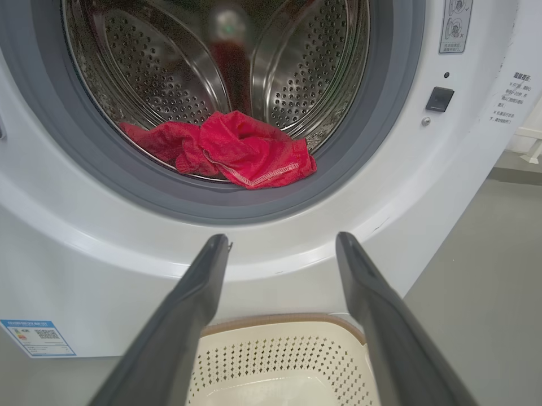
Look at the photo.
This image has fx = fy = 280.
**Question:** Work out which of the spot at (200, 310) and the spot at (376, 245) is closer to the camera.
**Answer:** The spot at (200, 310).

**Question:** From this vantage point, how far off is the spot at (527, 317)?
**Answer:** About 25.2 inches.

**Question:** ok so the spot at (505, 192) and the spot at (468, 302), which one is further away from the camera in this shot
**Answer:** The spot at (505, 192).

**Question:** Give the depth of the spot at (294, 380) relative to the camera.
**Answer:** About 18.3 inches.

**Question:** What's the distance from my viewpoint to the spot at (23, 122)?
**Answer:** About 9.4 inches.

